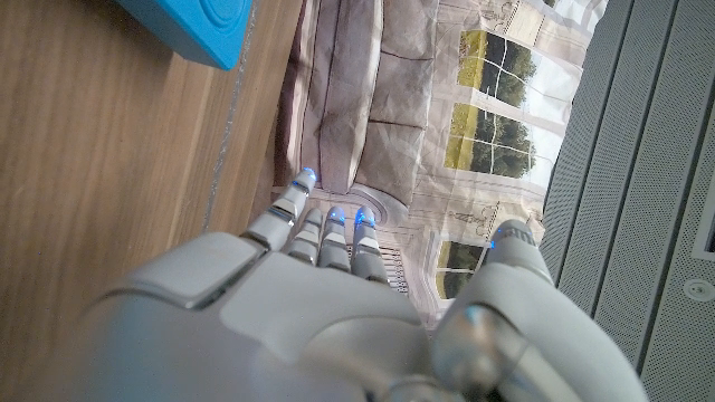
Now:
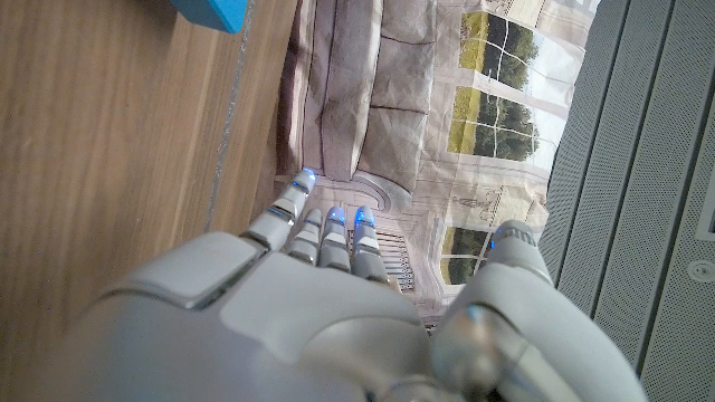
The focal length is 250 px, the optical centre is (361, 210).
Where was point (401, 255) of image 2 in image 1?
[396, 268]
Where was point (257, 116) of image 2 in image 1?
[255, 131]
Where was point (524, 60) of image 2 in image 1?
[522, 78]
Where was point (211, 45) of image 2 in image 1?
[209, 71]
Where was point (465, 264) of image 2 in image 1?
[460, 278]
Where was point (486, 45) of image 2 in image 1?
[484, 63]
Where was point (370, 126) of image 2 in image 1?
[368, 140]
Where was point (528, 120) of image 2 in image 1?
[525, 137]
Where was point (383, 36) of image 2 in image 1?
[383, 51]
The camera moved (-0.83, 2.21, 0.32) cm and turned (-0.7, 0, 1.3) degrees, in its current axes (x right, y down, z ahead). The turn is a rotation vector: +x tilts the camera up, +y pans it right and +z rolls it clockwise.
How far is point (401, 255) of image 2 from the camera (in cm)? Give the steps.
Same point in image 1: (396, 268)
Lens distortion: small
Corrected for the turn = (396, 268) rotated by (0.7, 0, -1.3) degrees = (397, 264)
Disparity in y = 264 - 255 = 9 px, too small to triangulate
Estimated depth ≈ 65.0 cm
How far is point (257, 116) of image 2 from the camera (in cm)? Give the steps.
Same point in image 1: (255, 131)
Lens distortion: small, but non-square pixels can throw off triangulation
Estimated depth ≈ 46.2 cm
